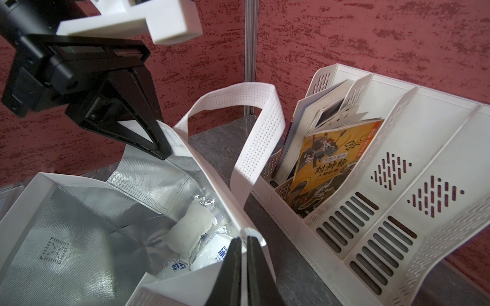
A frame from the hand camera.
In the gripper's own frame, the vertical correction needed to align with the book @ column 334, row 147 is 4.5 centimetres down.
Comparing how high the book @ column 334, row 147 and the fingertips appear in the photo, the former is higher.
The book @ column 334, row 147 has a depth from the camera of 30.7 centimetres.
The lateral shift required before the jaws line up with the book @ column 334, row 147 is 16.3 centimetres right.
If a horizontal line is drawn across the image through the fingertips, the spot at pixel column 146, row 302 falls below it.
